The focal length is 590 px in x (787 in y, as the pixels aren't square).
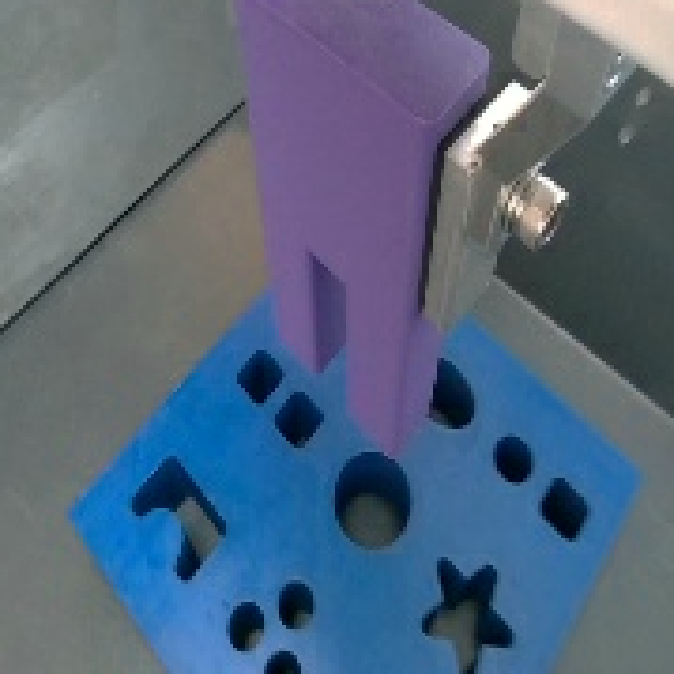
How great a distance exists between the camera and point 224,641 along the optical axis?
0.297m

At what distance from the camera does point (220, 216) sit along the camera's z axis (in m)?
0.476

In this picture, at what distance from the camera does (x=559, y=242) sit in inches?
16.01

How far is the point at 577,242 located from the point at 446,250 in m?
0.314

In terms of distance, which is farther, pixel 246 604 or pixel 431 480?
pixel 431 480

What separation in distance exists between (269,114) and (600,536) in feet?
0.877

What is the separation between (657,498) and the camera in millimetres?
376

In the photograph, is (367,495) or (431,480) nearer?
(431,480)

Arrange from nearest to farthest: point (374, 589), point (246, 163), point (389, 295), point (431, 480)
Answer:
point (389, 295) < point (374, 589) < point (431, 480) < point (246, 163)

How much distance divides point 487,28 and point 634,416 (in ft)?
0.720

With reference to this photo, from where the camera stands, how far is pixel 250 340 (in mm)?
369

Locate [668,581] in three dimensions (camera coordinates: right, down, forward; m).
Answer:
(0.200, 0.111, 0.355)

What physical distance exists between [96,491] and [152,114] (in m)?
0.256

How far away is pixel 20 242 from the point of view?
435 mm

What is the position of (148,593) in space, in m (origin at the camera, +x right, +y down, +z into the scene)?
(-0.098, 0.100, 0.307)

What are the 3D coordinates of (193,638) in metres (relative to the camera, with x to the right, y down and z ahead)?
(-0.072, 0.114, 0.298)

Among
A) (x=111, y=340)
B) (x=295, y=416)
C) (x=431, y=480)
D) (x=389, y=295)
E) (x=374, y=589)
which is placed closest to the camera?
(x=389, y=295)

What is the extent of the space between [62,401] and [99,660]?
5.45 inches

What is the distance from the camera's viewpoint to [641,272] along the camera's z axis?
1.231 feet

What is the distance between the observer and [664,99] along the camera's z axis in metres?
0.329

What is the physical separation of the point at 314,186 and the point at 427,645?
0.714ft

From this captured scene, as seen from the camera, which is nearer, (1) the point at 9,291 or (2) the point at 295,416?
(2) the point at 295,416

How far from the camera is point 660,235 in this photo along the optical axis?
14.10 inches
